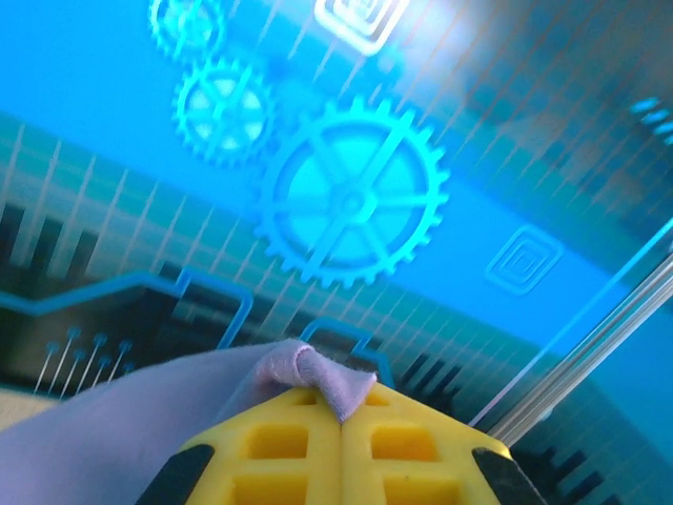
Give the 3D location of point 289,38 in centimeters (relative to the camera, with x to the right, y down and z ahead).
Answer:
(-5.4, -24.6, 46.9)

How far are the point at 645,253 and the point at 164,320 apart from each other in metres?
0.847

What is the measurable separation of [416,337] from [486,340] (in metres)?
0.146

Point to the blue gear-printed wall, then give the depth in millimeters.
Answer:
[352, 201], 588 millimeters

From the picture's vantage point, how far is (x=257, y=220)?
0.573 m

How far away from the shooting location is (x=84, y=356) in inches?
24.44

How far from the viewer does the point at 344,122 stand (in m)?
0.530

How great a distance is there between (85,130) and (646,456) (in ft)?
3.220

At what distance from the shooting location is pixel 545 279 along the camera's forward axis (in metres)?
0.733

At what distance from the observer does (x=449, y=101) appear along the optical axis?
54.3 centimetres

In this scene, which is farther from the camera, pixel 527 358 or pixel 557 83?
pixel 527 358

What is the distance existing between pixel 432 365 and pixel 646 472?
1.258 feet

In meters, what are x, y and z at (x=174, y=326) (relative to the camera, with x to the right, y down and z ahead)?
(-0.250, 0.115, 0.629)

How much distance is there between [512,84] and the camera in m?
0.548

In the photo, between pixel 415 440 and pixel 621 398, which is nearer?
pixel 415 440

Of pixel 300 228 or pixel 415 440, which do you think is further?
pixel 300 228

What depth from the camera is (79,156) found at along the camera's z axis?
0.486 meters

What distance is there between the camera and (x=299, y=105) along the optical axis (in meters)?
0.508
